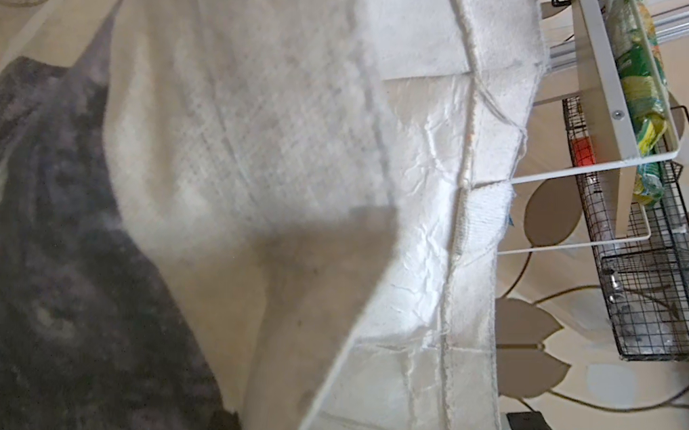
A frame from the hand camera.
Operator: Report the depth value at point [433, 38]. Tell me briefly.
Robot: The range from the camera to point [433, 38] is 21.6 cm.
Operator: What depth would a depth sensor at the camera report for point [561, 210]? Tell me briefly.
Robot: The distance from the camera to point [561, 210] is 87.0 cm.
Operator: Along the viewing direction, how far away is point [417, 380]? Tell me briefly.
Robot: Point [417, 380] sits 30.4 cm from the camera.
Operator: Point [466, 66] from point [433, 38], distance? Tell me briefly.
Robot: Point [466, 66] and point [433, 38] are 2.4 cm apart.
